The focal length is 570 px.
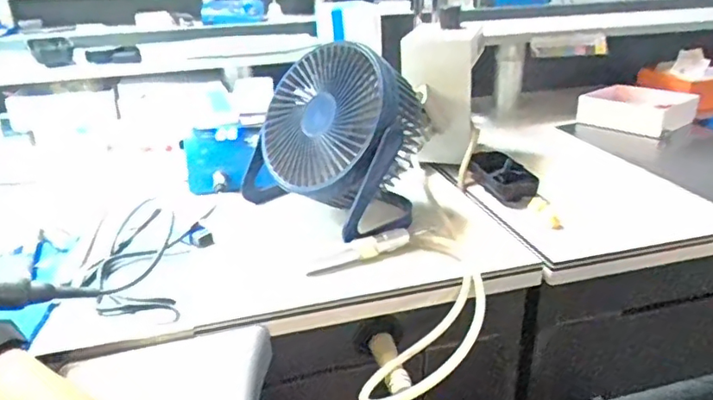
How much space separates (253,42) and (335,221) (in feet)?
1.43

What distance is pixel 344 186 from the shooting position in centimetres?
55.9

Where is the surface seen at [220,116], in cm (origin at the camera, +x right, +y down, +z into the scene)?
(-16.5, -10.1, 69.5)

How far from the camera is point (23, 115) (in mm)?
784

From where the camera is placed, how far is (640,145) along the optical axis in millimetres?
870

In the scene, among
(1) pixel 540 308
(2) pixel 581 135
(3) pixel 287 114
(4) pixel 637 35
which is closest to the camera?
(3) pixel 287 114

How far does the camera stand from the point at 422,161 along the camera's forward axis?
0.74 metres

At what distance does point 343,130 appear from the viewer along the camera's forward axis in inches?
21.84

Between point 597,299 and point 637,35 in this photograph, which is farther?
point 637,35

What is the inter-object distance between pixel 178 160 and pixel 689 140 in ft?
2.42

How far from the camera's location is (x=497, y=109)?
3.234ft

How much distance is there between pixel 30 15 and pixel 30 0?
2.32 inches

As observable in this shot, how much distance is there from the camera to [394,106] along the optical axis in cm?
55.1

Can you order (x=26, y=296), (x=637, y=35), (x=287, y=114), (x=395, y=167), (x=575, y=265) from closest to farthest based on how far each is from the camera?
1. (x=26, y=296)
2. (x=575, y=265)
3. (x=287, y=114)
4. (x=395, y=167)
5. (x=637, y=35)

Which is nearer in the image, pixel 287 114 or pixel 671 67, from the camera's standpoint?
pixel 287 114

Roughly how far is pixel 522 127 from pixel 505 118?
2.02 inches

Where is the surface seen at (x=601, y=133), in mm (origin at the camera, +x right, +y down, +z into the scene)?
(386, -106, 906)

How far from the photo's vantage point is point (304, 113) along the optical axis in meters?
0.59

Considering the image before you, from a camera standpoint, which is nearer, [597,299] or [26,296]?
[26,296]

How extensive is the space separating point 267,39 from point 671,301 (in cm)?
67.9

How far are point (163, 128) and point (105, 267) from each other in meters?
0.30

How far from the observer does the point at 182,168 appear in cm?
69.9

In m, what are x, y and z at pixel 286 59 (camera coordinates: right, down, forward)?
(-0.097, -0.194, 0.794)
